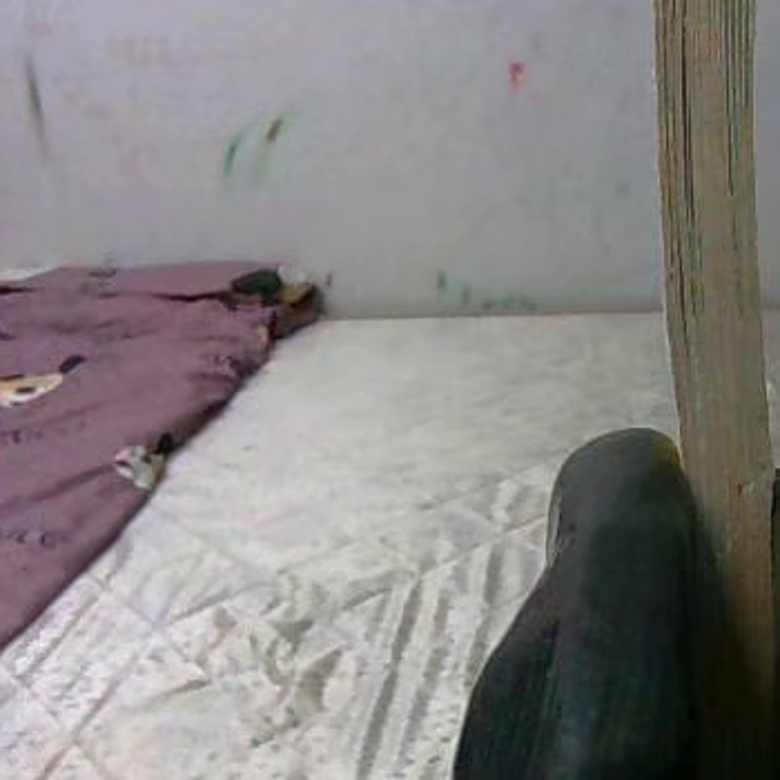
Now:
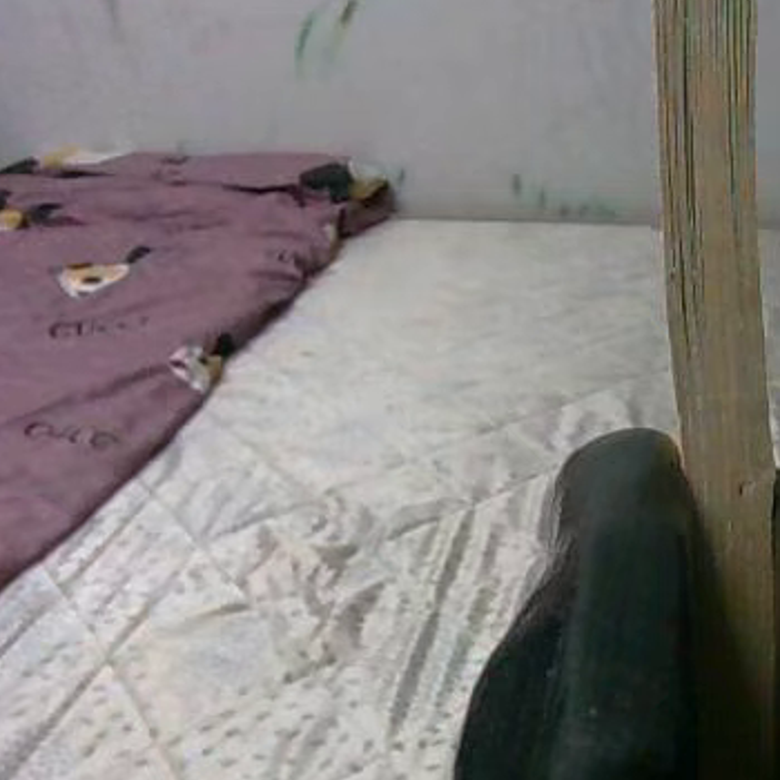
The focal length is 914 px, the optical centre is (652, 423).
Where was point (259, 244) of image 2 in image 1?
[194, 348]
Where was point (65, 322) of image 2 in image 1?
[1, 431]
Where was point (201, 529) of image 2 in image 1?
[157, 615]
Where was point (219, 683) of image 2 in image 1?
[188, 752]
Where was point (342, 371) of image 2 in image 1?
[283, 462]
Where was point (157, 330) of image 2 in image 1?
[96, 434]
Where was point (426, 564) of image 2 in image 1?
[381, 631]
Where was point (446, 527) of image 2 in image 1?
[397, 595]
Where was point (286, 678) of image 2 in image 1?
[253, 742]
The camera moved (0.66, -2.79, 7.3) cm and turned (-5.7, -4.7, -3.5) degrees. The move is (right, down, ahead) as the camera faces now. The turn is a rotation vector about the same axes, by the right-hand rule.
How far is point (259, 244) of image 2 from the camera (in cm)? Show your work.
Same point in image 1: (194, 348)
Lens distortion: small
With the camera's turn undone = (194, 348) rotated by (5.7, 4.7, 3.5) degrees = (286, 235)
Disparity in x = 286 - 259 = 27 px
Pixels from centre = 286 - 652 = -366 px
Depth = (focal length * move right - pixels from centre * move ahead) / disparity = (914 * 0.66 - (-366) * 7.3) / 27 = (603.24 - (-2671.8)) / 27 = 3275.04 / 27 = 121.3 cm
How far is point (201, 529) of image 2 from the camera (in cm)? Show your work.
Same point in image 1: (157, 615)
Lens distortion: small
With the camera's turn undone = (157, 615) rotated by (5.7, 4.7, 3.5) degrees = (249, 490)
Disparity in x = 249 - 201 = 48 px
Pixels from centre = 249 - 652 = -403 px
Depth = (focal length * move right - pixels from centre * move ahead) / disparity = (914 * 0.66 - (-403) * 7.3) / 48 = (603.24 - (-2941.9)) / 48 = 3545.14 / 48 = 73.9 cm
